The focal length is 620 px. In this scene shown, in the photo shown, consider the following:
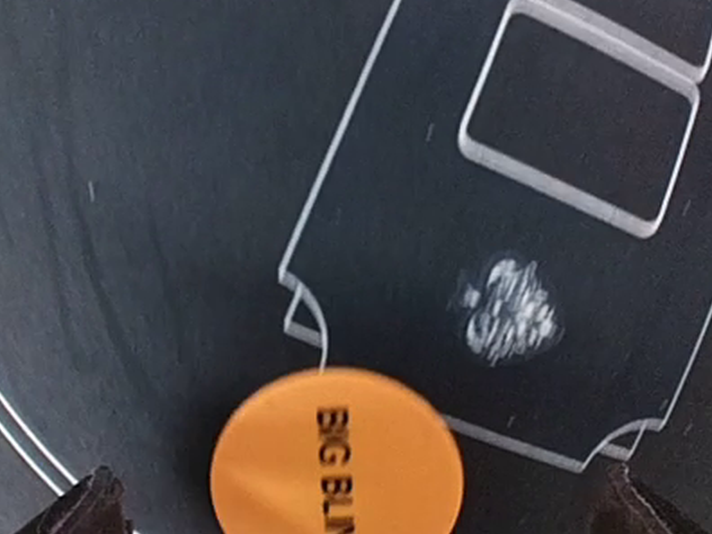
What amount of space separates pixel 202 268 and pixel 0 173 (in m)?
0.048

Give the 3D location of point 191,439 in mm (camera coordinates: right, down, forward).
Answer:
(-32, 35, 117)

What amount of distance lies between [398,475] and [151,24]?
100 millimetres

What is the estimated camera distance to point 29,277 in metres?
0.114

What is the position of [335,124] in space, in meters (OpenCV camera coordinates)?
(-0.004, -0.026, 0.112)

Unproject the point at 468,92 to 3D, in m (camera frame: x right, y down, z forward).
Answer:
(0.021, -0.033, 0.112)

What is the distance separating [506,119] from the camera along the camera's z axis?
0.113 metres

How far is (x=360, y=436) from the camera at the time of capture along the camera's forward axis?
113 mm

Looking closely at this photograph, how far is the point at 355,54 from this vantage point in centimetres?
11.1

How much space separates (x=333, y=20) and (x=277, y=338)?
0.061 m

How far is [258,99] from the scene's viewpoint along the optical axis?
11.2 centimetres

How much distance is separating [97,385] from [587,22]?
0.123 meters

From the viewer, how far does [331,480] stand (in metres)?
0.114

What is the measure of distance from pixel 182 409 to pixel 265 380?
0.70 inches

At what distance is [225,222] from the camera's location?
0.372 feet

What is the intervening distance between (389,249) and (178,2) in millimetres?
64

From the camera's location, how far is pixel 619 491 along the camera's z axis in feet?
0.292

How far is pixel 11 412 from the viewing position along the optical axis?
0.381 feet
